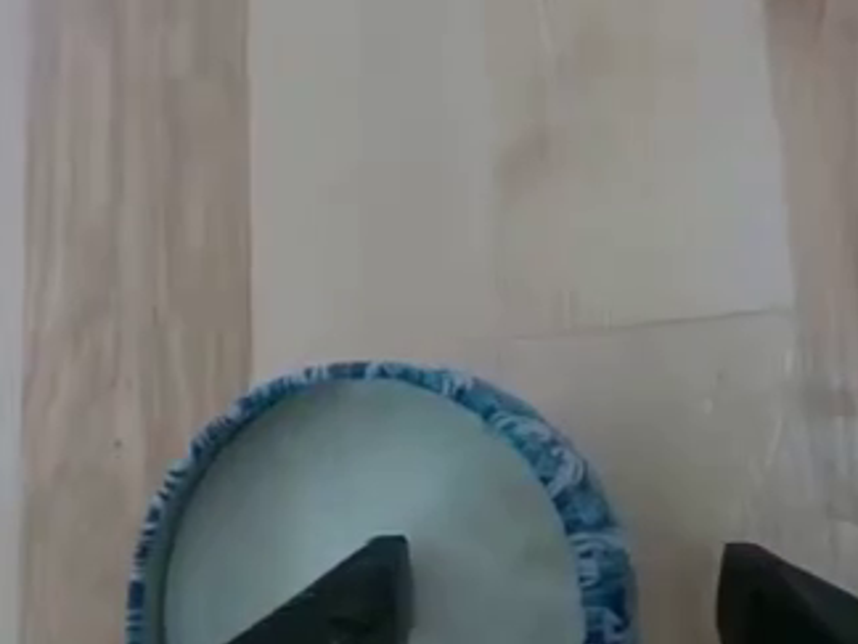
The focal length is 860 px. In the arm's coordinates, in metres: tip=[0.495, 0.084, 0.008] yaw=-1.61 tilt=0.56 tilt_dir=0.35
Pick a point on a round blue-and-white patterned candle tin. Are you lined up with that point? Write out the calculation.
Round blue-and-white patterned candle tin: pixel (364, 451)
Where the gripper would land: (567, 577)
Offset right in the picture ≈ -0.025 m
Offset up in the picture ≈ 0.015 m
Picture right, in the arm's axes = (cos(yaw), sin(yaw)) = (cos(-1.61), sin(-1.61)) = (-0.039, -0.999)
Picture up, in the arm's axes = (-sin(yaw), cos(yaw)) = (0.999, -0.039)
Move = offset right · picture right + offset up · picture up = -0.025 · (-0.039, -0.999) + 0.015 · (0.999, -0.039) = (0.016, 0.024) m
Goal = tip + move = (0.495, 0.084) + (0.016, 0.024) = (0.511, 0.108) m
Distance to move = √(0.016² + 0.024²) = 0.029 m
Lined up (within 0.02 m)? 0.029 ≥ 0.02, so no
